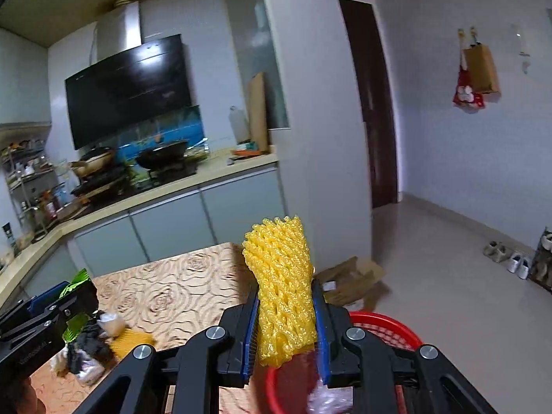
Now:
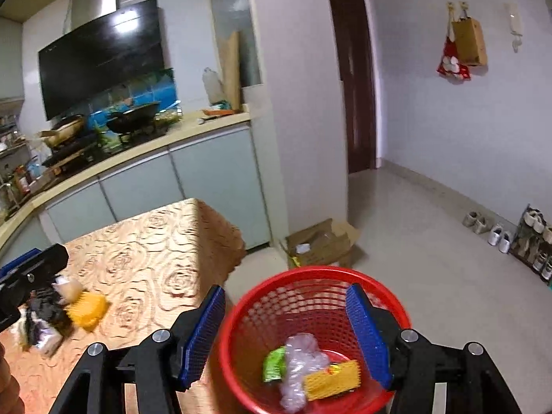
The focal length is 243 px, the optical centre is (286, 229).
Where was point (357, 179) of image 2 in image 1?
[380, 215]
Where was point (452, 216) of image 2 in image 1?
[473, 247]
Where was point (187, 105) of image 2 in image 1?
[214, 143]
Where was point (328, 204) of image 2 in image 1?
[353, 242]
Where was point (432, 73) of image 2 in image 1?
[448, 104]
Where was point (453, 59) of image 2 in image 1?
[467, 88]
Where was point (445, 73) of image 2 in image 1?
[460, 103]
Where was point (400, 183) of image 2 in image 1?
[422, 216]
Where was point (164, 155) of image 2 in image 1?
[194, 194]
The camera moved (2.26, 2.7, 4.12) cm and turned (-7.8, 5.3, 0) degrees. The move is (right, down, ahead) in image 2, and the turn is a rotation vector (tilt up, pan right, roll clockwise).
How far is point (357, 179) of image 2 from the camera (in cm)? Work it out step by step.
In image 1: (380, 215)
Lens distortion: too large to triangulate
Depth ≈ 206.9 cm
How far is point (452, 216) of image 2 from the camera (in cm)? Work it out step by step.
In image 1: (473, 247)
Lens distortion: too large to triangulate
Depth ≈ 143.3 cm
